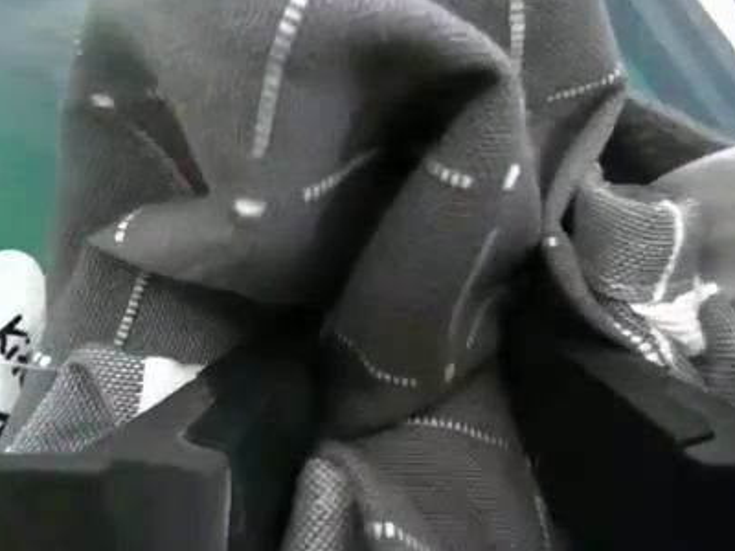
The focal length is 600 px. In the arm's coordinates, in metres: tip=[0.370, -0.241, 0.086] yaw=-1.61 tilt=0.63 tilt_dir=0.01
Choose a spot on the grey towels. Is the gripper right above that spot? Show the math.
Grey towels: pixel (368, 169)
Going straight down, the gripper lands at: (414, 328)
Error right in the picture ~ -0.008 m
Error up in the picture ~ 0.019 m
Picture right, in the arm's axes = (cos(yaw), sin(yaw)) = (cos(-1.61), sin(-1.61)) = (-0.039, -0.999)
Picture up, in the arm's axes = (-sin(yaw), cos(yaw)) = (0.999, -0.039)
Move = error right * picture right + error up * picture up = -0.008 * (-0.039, -0.999) + 0.019 * (0.999, -0.039) = (0.019, 0.007) m
Target = tip + move = (0.370, -0.241) + (0.019, 0.007) = (0.389, -0.234) m
Distance to move = sqrt(0.019**2 + 0.007**2) = 0.02025 m
Lined up (within 0.02 m)? 0.02025 >= 0.02, so no
